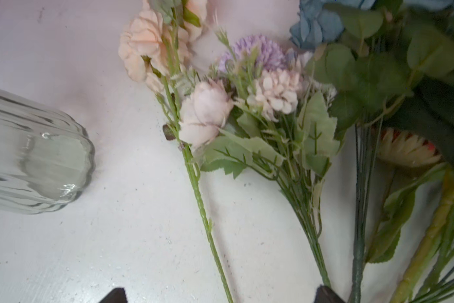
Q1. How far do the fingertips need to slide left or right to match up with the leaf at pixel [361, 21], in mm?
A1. Right 120 mm.

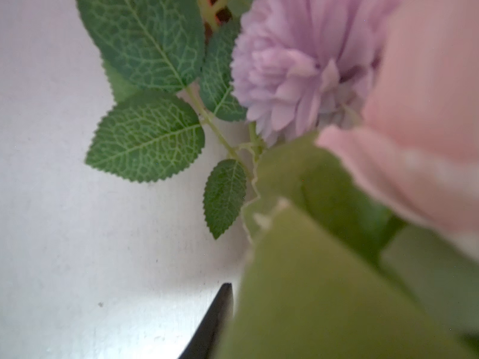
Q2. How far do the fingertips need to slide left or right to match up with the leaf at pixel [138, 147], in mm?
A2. Left 57 mm.

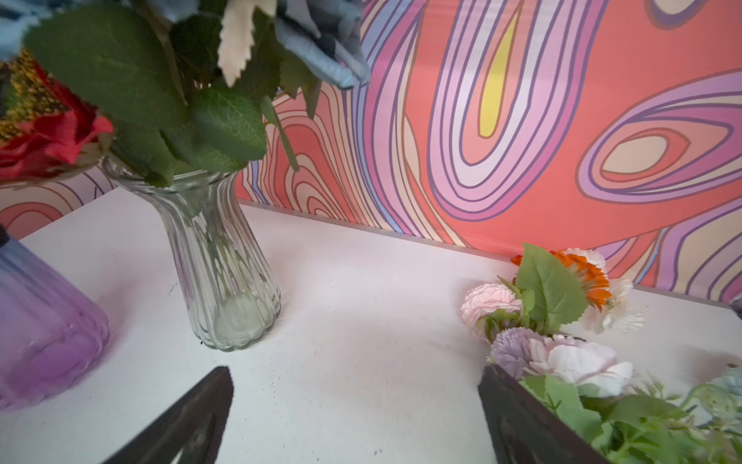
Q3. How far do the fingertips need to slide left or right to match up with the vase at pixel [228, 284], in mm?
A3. Left 133 mm.

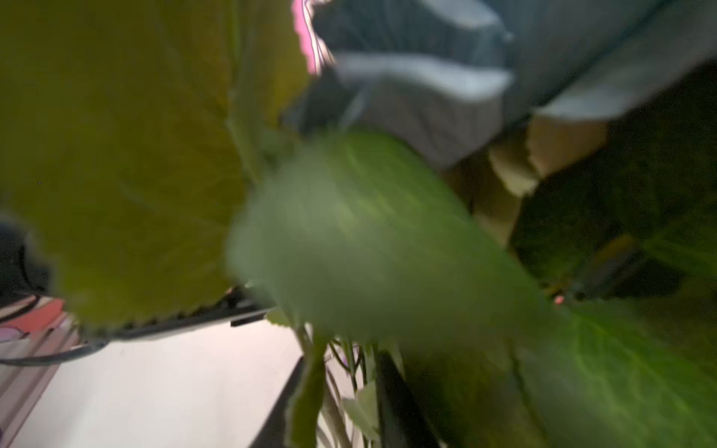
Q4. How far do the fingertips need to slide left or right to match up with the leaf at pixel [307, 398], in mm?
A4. Left 12 mm.

